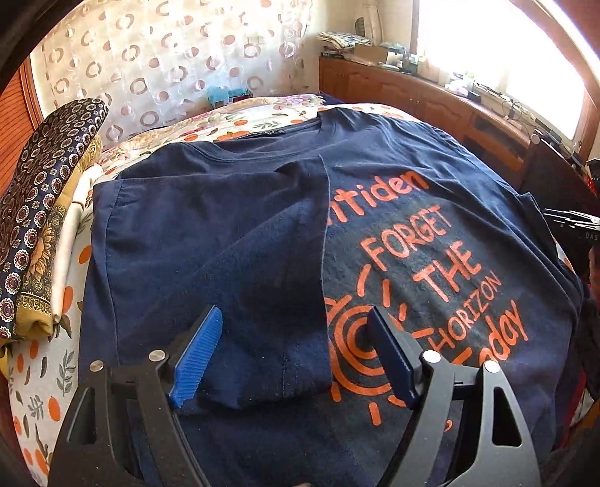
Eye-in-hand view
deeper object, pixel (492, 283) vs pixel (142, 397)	pixel (492, 283)
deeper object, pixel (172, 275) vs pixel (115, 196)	pixel (115, 196)
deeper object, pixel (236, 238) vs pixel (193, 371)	pixel (236, 238)
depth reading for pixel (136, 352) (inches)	3.7
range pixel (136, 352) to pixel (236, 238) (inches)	3.8
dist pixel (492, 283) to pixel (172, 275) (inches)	8.8
